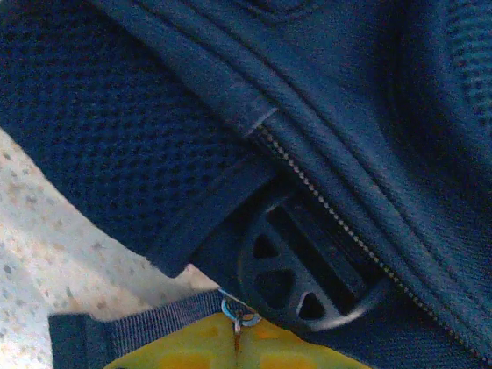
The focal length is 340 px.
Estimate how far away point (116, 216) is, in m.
0.069
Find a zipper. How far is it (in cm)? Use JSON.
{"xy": [270, 144], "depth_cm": 6.2}
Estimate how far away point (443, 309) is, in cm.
6.5
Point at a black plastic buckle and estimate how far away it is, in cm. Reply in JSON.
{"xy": [309, 280], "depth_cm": 6.7}
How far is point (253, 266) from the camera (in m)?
0.068
